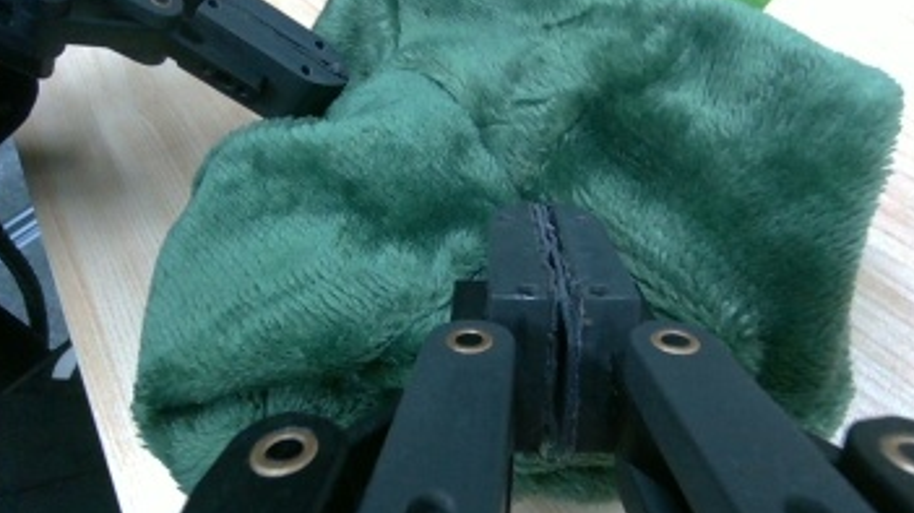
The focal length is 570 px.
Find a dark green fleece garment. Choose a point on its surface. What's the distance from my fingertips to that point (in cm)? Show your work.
Where the fingertips would meet: at (536, 246), depth: about 11.2 cm
Dark green fleece garment: at (563, 82), depth: about 12.5 cm
Ahead = object depth - fingertip depth = 12.5 - 11.2 = 1.3 cm
Right of the fingertips: about 0.7 cm
Down from the fingertips: about -3.5 cm
Straight-line distance = sqrt(ahead^2 + right^2 + down^2) = sqrt(1.3^2 + 0.7^2 + (-3.5)^2) = 3.8 cm
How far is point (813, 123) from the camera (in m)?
0.11
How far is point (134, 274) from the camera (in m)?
0.19
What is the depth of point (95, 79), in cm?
25.6
